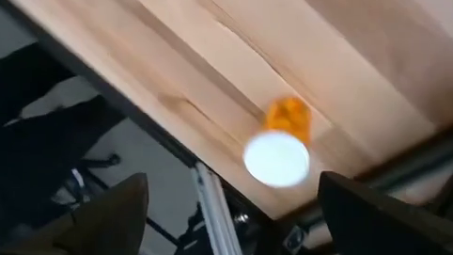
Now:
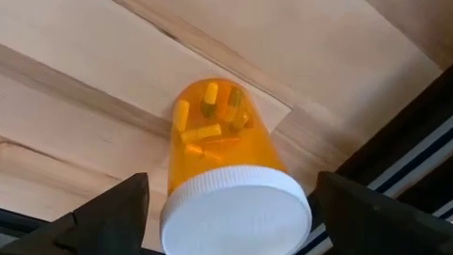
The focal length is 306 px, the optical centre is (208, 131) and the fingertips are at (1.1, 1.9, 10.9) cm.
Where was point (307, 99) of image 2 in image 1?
[345, 123]
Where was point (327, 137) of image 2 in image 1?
[354, 149]
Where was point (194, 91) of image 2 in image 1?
[280, 100]
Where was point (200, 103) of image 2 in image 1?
[283, 107]
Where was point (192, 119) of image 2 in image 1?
[277, 114]
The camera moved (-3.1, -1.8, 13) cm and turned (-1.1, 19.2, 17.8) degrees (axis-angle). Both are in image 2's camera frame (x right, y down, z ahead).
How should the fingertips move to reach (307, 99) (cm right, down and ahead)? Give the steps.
Same point in image 1: (345, 123)
Lens distortion: small
Without the rotation = (345, 123) rotated by (1.1, -19.2, -17.8) degrees = (227, 95)
Shift in x = 227 - 307 = -80 px
Pixels from centre = 227 - 208 = 19 px
Depth = (focal length * move right - pixels from centre * move ahead) / shift = (306 * (-3.1) - 19 * 13) / (-80) = (-948.6 - 247) / (-80) = -1195.6 / (-80) = 14.9 cm
Right of the camera = (x - centre x) * depth / focal length = (307 - 208) * 14.9 / 306 = 4.8 cm
Down from the camera = (y - centre y) * depth / focal length = (99 - 131) * 14.9 / 306 = -1.6 cm
From the fingertips = (right, down, depth) - fingertips = (4.8, -1.6, 14.9) - (1.1, 1.9, 10.9) = (3.7, -3.5, 4.0) cm
Would the fingertips close on that exact spot? no
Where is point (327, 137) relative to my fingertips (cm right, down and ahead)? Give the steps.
Same point in image 1: (354, 149)
Lens distortion: small
Without the rotation = (354, 149) rotated by (1.1, -19.2, -17.8) degrees = (241, 115)
Shift in x = 241 - 327 = -86 px
Pixels from centre = 241 - 208 = 33 px
Depth = (focal length * move right - pixels from centre * move ahead) / shift = (306 * (-3.1) - 33 * 13) / (-86) = (-948.6 - 429) / (-86) = -1377.6 / (-86) = 16.0 cm
Right of the camera = (x - centre x) * depth / focal length = (327 - 208) * 16.0 / 306 = 6.2 cm
Down from the camera = (y - centre y) * depth / focal length = (137 - 131) * 16.0 / 306 = 0.3 cm
From the fingertips = (right, down, depth) - fingertips = (6.2, 0.3, 16.0) - (1.1, 1.9, 10.9) = (5.1, -1.6, 5.1) cm
Would the fingertips close on that exact spot? no
